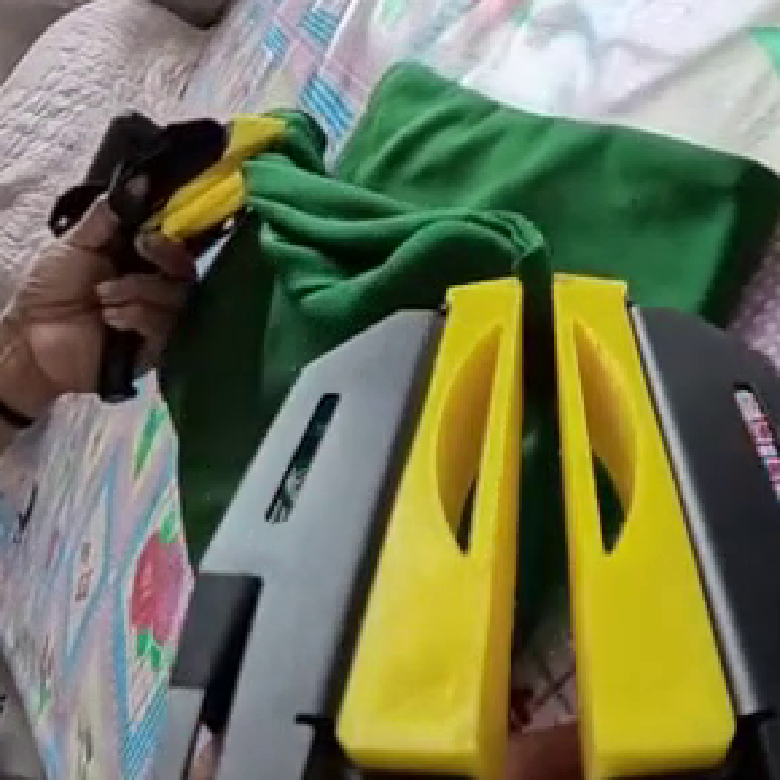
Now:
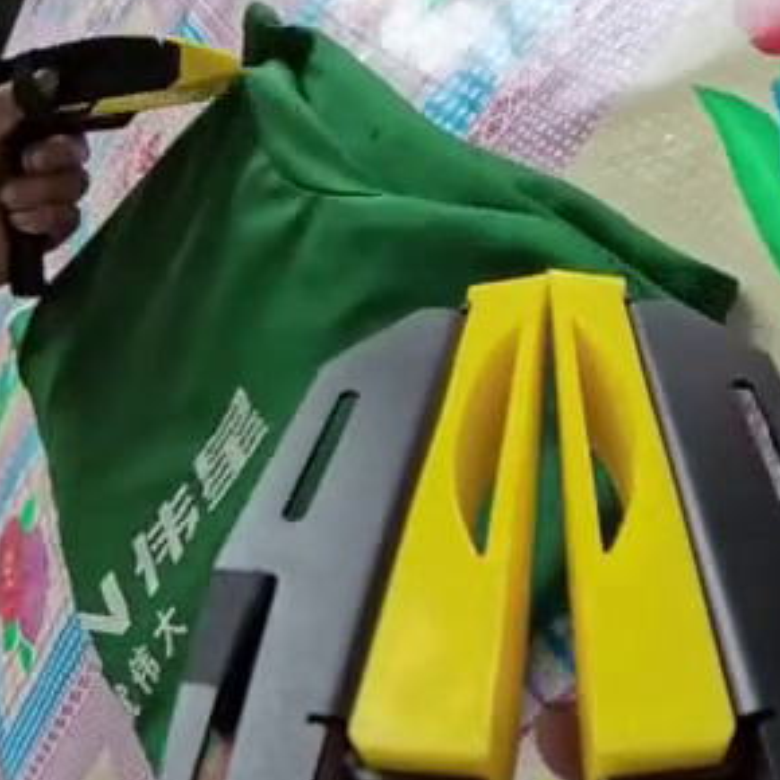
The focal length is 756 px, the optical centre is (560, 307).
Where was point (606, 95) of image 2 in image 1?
[675, 56]
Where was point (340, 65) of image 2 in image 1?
[442, 90]
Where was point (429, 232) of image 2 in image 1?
[514, 186]
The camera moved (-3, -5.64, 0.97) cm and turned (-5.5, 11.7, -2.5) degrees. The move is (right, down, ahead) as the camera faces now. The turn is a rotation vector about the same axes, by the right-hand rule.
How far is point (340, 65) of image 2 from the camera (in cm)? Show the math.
Same point in image 1: (442, 90)
Lens distortion: too large to triangulate
Estimated depth ≈ 43.1 cm
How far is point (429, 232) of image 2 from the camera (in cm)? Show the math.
Same point in image 1: (514, 186)
Lens distortion: small
Without the rotation = (514, 186) rotated by (5.5, -11.7, 2.5) degrees = (359, 99)
Parallax in y = 99 − 232 = -133 px
Pixels from centre = 99 − 307 = -208 px
Depth = (focal length × move down − pixels from centre × move ahead) / parallax = (756 × (-5.64) − (-208) × 0.97) / (-133) = (-4263.84 − (-201.76)) / (-133) = -4062.08 / (-133) = 30.5 cm
